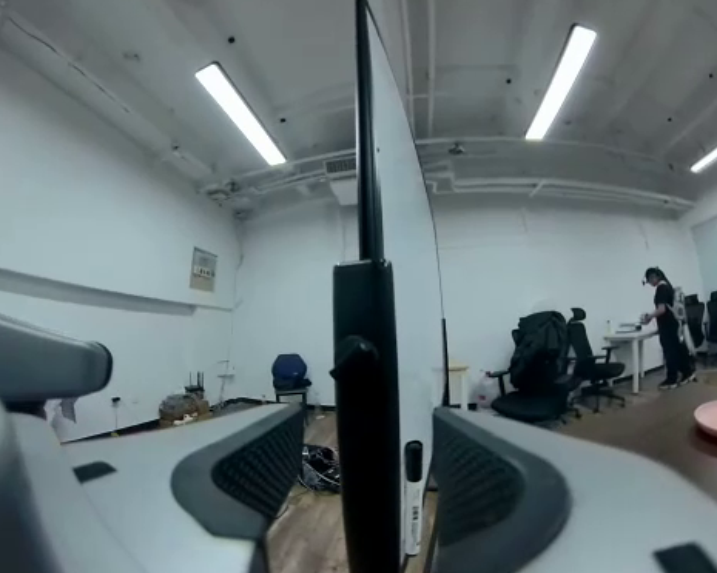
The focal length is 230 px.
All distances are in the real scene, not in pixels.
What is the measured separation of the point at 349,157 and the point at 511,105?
2.044 meters

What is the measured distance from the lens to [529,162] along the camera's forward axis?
2.589m

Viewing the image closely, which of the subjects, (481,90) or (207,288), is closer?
(481,90)

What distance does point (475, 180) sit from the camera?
235.5 cm

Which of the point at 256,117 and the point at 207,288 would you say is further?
the point at 207,288

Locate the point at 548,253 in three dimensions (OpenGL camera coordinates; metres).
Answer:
(2.472, 0.446, -2.503)

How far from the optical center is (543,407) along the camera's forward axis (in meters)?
1.270

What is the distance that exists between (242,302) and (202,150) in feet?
7.098

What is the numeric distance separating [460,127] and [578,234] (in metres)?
2.189

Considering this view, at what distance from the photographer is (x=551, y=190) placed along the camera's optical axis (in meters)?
2.352

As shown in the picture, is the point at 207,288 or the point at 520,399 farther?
the point at 207,288

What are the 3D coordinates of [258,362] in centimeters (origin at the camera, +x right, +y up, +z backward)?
(-145.4, -109.8, -313.4)

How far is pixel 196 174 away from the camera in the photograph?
8.334 ft

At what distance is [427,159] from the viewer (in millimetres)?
2532

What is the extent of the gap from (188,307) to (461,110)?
4114 mm

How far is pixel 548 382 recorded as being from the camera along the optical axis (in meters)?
1.448

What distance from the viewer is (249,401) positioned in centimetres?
306.2
